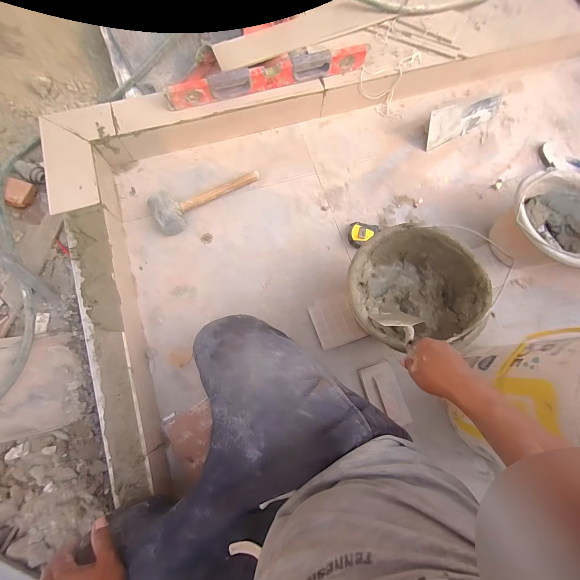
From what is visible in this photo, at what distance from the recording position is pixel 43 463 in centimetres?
67.3

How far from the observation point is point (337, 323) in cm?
70.8

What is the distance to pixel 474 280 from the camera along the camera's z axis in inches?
22.05

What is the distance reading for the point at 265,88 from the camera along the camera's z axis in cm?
78.5

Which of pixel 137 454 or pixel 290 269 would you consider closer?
pixel 137 454

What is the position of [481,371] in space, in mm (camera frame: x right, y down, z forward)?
(420, 179, 611)

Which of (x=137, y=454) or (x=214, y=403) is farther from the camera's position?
(x=137, y=454)

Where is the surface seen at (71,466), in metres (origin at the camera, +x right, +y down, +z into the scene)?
(-0.533, 0.430, 0.680)

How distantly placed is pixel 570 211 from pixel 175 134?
1060 mm

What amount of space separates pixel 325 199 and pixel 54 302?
82.5 cm

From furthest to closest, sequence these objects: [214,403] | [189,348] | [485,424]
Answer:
[189,348]
[214,403]
[485,424]

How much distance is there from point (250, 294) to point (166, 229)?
278 mm

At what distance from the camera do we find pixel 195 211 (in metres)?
0.80

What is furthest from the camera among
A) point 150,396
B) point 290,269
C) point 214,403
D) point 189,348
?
point 290,269

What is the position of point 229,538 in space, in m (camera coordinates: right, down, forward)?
(-0.082, 0.334, 0.375)

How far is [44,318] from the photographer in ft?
2.52

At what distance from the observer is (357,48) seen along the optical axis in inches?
30.59

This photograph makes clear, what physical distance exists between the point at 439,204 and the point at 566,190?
270 millimetres

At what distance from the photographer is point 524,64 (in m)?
0.94

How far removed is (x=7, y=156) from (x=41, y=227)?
0.26 m

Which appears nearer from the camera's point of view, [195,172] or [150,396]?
[150,396]

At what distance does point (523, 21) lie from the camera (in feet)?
2.89

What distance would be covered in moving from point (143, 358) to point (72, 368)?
0.26 meters
